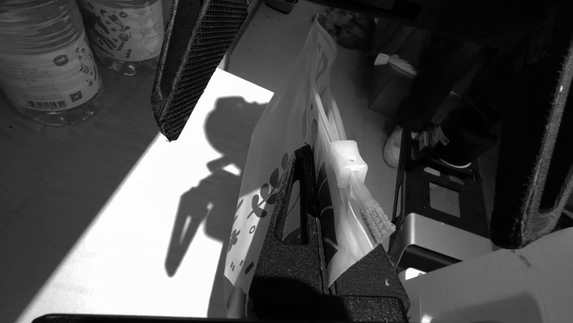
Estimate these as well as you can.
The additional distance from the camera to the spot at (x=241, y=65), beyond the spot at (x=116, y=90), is 131.2 centimeters.
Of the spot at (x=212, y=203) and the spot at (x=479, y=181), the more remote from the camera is the spot at (x=479, y=181).
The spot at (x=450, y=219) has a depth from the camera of 46.5 centimeters.
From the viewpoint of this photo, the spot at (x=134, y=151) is 26.8 centimeters away.
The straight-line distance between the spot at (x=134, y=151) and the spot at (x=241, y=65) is 145.0 centimeters.
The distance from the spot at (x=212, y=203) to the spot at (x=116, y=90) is 15.8 centimeters.
